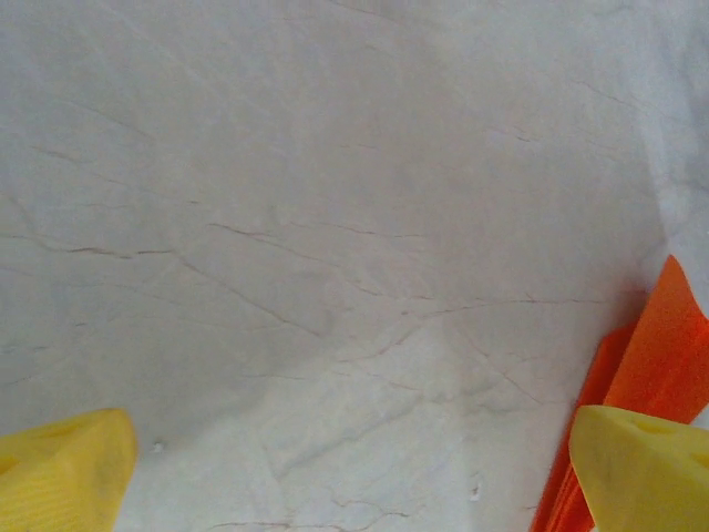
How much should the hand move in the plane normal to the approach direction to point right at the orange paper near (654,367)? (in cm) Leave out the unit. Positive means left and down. [-17.9, 9.1]
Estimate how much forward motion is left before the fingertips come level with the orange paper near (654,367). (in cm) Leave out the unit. 13.3
